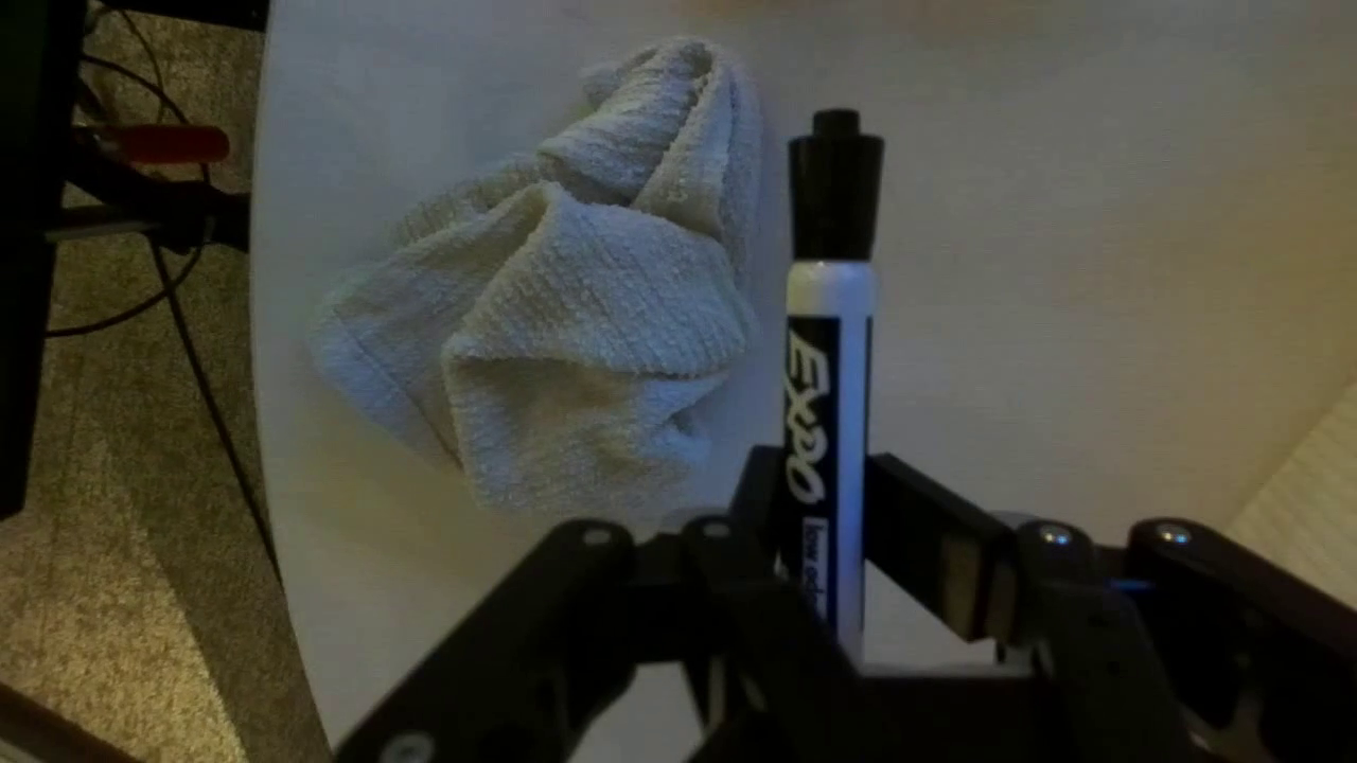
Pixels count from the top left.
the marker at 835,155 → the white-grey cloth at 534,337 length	14 centimetres.
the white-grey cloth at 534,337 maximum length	16 centimetres.
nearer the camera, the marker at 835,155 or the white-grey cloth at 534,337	The marker.
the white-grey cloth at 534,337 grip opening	10 centimetres.
